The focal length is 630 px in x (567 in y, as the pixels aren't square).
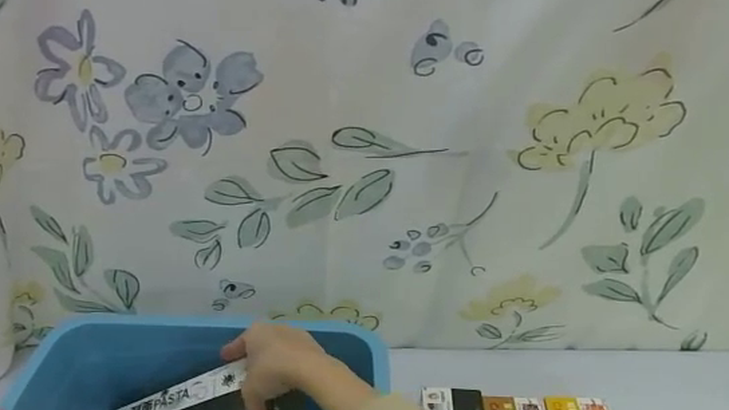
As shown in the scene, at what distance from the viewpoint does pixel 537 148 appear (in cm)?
61.4

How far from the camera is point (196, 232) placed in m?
0.647

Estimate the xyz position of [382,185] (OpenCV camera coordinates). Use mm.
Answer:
(17, -20, 638)

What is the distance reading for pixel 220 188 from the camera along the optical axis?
61.0 centimetres

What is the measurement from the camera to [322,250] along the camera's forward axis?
2.246 ft

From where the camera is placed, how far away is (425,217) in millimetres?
665

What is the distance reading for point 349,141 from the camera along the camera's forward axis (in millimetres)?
600

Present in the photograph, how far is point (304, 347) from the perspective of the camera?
1.458ft

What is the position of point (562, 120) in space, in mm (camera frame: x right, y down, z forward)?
(171, -79, 599)

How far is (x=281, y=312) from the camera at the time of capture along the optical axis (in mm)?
753

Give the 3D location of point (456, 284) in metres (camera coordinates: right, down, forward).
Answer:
(0.103, 0.101, 0.726)

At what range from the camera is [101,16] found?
19.68 inches
